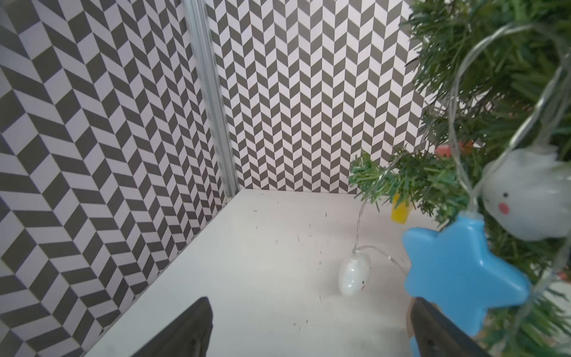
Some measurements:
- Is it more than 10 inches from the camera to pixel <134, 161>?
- Yes
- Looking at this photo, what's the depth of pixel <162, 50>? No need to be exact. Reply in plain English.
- About 16 inches from the camera.
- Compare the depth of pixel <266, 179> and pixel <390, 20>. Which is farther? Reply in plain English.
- Probably pixel <266, 179>.
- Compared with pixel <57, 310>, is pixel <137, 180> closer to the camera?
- No
